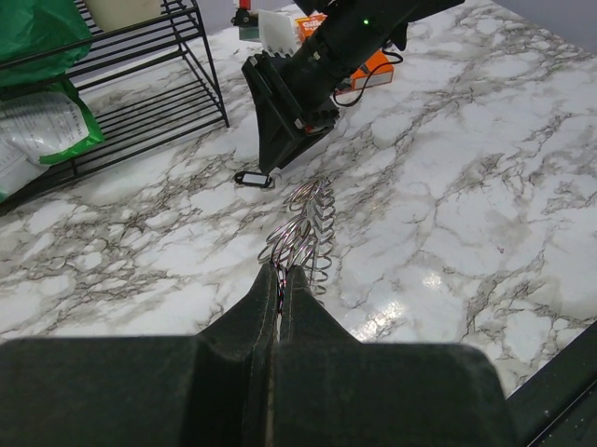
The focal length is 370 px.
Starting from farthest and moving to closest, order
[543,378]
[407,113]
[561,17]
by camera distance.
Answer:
1. [561,17]
2. [407,113]
3. [543,378]

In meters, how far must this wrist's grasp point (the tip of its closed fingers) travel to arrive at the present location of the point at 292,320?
0.061

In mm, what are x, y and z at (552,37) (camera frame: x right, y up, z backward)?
(436, 330, -626)

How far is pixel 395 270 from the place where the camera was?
0.401 m

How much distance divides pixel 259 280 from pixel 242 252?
0.300 metres

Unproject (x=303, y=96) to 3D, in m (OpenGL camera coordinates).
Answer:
(0.003, 0.134, -0.371)

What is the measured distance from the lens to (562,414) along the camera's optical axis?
324mm

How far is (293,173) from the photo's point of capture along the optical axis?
0.478 meters

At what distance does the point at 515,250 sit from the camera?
0.410m

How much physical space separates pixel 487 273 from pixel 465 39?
451 millimetres

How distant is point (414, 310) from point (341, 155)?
22.7cm

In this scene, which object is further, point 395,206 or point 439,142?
point 439,142

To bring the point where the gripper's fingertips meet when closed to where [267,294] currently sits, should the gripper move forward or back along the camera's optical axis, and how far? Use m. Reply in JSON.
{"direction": "back", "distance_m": 0.041}

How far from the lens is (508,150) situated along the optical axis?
0.491m

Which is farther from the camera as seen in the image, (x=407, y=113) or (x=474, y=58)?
(x=474, y=58)

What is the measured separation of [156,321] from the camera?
0.379m

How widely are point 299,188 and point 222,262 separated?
13.4 cm

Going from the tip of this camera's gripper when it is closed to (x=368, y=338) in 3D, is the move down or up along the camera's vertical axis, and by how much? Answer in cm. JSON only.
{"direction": "down", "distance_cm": 9.1}

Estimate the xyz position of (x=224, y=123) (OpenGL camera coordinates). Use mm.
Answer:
(-112, 153, -533)

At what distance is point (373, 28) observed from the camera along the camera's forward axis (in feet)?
0.988

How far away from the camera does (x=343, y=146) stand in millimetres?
501

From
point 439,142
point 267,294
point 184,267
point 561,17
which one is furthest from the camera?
point 561,17

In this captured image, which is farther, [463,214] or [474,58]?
[474,58]

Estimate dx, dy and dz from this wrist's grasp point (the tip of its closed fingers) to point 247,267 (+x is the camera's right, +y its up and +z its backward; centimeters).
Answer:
(-5.3, -2.6, -26.0)

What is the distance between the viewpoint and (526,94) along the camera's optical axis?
55.0cm

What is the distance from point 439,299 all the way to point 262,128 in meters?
0.267

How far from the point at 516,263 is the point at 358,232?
0.177 m
